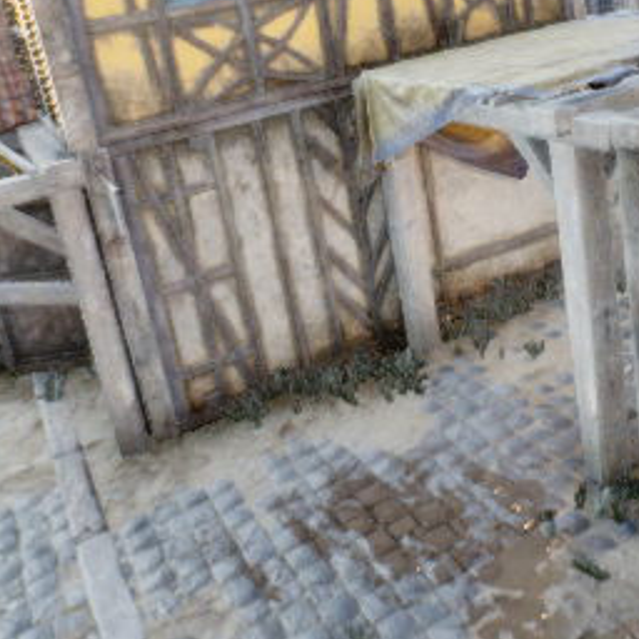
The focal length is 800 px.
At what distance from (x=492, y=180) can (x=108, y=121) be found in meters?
4.32

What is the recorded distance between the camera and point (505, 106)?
577cm

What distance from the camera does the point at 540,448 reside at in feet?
22.9

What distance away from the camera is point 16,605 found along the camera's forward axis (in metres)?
6.70

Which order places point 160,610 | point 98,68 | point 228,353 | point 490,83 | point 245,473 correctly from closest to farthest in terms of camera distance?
point 490,83 < point 160,610 < point 98,68 < point 245,473 < point 228,353

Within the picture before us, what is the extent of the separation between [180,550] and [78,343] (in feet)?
13.0

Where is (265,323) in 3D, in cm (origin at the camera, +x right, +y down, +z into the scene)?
(-52, -3, 830)

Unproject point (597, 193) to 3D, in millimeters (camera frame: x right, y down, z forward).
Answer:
(1962, -899, 5428)

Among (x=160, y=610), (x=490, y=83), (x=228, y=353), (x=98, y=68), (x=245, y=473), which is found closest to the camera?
(x=490, y=83)

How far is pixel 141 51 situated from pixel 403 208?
9.73 feet

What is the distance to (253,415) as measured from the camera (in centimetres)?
822

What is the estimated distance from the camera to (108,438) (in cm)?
856

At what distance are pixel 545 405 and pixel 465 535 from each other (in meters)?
1.74

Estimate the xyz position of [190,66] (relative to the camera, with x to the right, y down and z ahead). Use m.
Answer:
(-1.17, -2.33, 7.06)

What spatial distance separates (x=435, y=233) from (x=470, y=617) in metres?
4.25

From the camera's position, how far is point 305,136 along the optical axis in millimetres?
7752

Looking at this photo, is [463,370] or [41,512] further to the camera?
[463,370]

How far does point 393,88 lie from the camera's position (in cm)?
690

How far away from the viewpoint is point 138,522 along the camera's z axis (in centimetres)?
726

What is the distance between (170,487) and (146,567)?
3.09ft

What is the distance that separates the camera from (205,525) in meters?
7.04

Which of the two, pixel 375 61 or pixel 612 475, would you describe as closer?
pixel 612 475

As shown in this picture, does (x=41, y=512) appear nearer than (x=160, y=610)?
No
